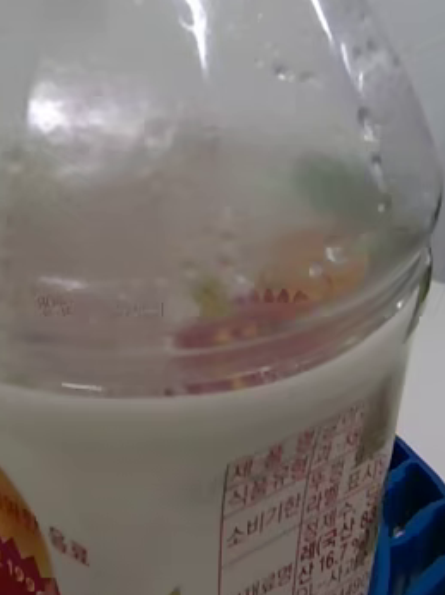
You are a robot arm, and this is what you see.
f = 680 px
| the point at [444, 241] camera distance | 1062 millimeters |
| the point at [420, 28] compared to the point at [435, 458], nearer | the point at [435, 458] |
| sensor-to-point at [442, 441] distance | 582 millimeters |
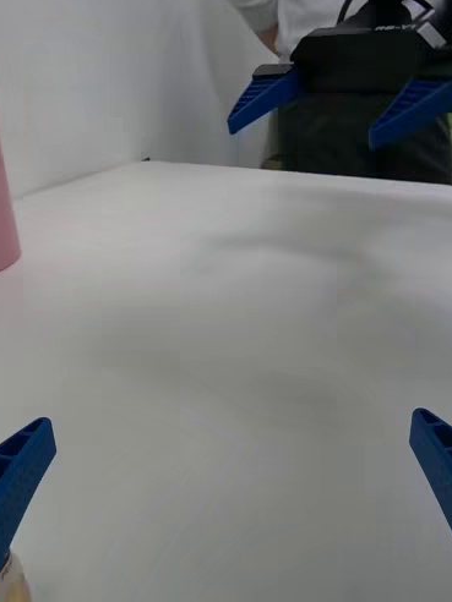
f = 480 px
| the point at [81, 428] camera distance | 266 millimeters |
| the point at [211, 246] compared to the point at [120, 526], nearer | the point at [120, 526] |
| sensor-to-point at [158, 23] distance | 918 millimeters |
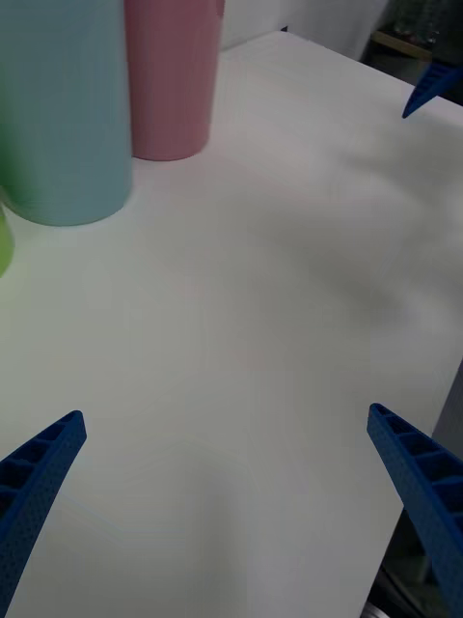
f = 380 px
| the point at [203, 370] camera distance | 337 millimeters |
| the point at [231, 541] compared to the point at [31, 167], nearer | the point at [231, 541] |
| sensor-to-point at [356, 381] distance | 350 millimeters |
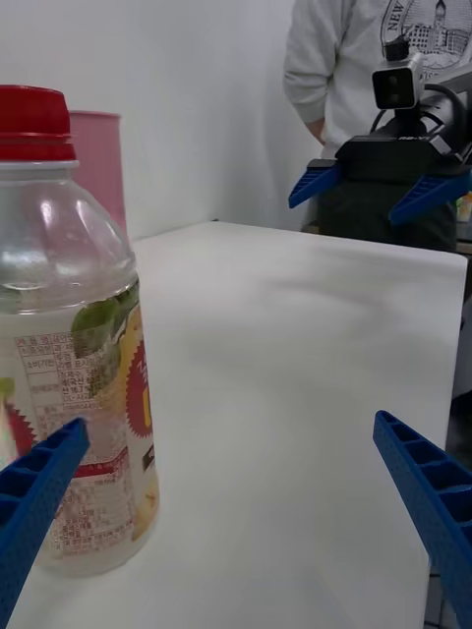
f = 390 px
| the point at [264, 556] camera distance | 195 millimeters |
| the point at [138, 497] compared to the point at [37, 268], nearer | the point at [37, 268] |
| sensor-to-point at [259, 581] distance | 184 millimeters |
